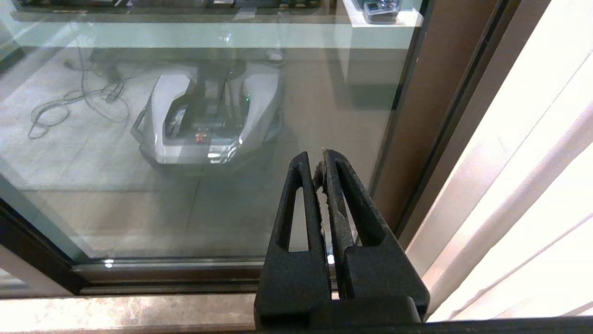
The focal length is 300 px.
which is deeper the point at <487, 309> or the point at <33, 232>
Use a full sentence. Comparing the point at <487, 309> with the point at <33, 232>, the object at greater depth is the point at <33, 232>.
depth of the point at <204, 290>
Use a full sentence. The estimated depth of the point at <204, 290> from the camera is 1005 millimeters.
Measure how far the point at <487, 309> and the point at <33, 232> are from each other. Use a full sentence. Measured in 3D, the distance from the point at <487, 309> to the point at <33, 232> is 1124 millimeters.
